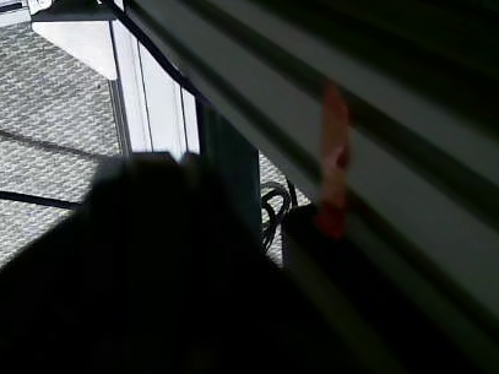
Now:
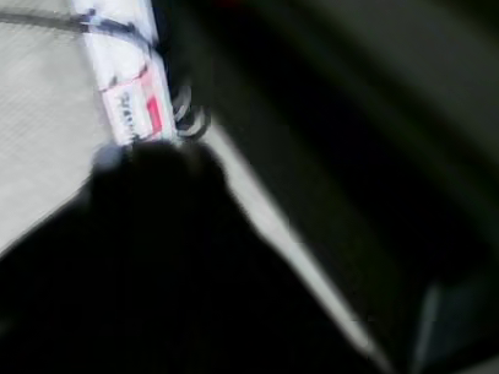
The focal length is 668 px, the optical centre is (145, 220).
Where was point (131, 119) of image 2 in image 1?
hidden
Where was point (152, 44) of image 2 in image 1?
hidden
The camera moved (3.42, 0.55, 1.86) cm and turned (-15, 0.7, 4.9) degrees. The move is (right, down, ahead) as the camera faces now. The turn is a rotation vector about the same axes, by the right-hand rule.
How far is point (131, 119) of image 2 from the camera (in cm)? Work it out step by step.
Same point in image 1: hidden, so can't triangulate
Depth ~ 62.9 cm
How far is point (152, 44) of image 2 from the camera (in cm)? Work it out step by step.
Same point in image 1: hidden, so can't triangulate
Depth ~ 58.0 cm
